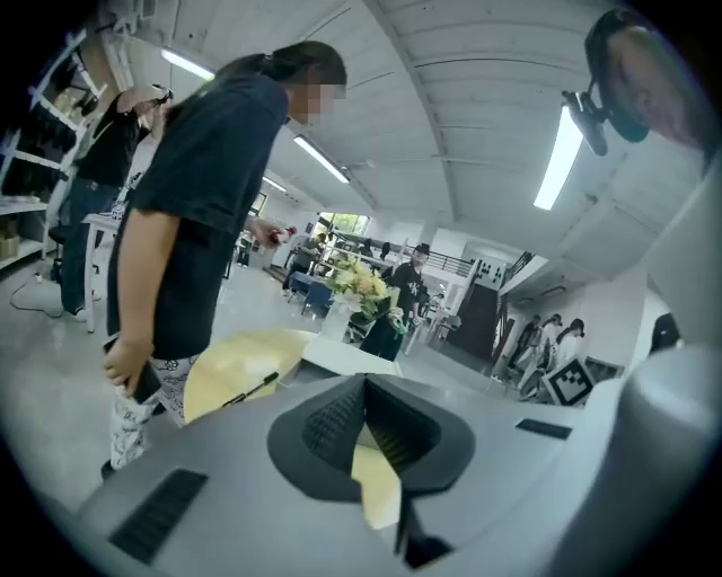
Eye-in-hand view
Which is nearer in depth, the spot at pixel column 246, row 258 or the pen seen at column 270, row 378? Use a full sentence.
Of the two, the spot at pixel column 246, row 258 and the pen seen at column 270, row 378, the one nearest the camera is the pen seen at column 270, row 378.
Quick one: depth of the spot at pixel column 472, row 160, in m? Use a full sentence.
In this image, the depth of the spot at pixel column 472, row 160 is roughly 1.423 m.
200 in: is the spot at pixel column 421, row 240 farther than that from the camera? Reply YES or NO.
NO.
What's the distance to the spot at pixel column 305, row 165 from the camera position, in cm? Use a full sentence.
In this image, the depth of the spot at pixel column 305, row 165 is roughly 311.9 cm.
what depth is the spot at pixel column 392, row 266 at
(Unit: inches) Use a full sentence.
From the viewpoint of this photo, the spot at pixel column 392, row 266 is 116.7 in away.
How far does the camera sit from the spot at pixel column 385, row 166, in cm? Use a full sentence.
Looking through the camera, the spot at pixel column 385, row 166 is about 245.6 cm away.
